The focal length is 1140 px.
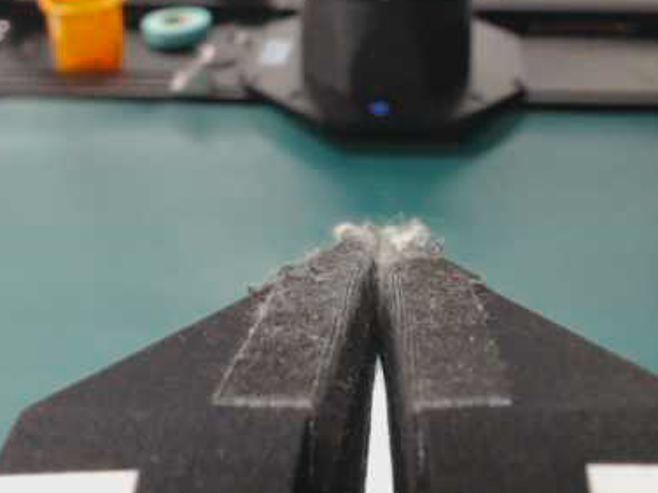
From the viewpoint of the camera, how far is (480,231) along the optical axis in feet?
2.30

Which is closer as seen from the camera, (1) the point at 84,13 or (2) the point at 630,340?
(2) the point at 630,340

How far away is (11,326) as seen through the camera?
2.076 feet

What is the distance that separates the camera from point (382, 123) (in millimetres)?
783

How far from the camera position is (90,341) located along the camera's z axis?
619 mm

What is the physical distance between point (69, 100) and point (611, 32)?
1.490ft

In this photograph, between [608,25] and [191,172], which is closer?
[191,172]

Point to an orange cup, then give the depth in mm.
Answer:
[84, 23], 884 mm

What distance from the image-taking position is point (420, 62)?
77.5 cm

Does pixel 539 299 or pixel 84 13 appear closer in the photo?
pixel 539 299

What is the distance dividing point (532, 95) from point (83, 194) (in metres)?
0.34

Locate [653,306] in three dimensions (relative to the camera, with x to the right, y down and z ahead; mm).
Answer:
(182, 34, 631)

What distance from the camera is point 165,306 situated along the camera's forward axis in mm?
645

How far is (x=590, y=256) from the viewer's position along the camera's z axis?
67.6cm

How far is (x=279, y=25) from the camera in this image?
933mm

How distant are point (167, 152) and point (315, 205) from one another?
0.13m

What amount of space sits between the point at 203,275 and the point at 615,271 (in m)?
0.24

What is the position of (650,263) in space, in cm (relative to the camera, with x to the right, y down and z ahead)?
(19.1, 1.0, 66.7)
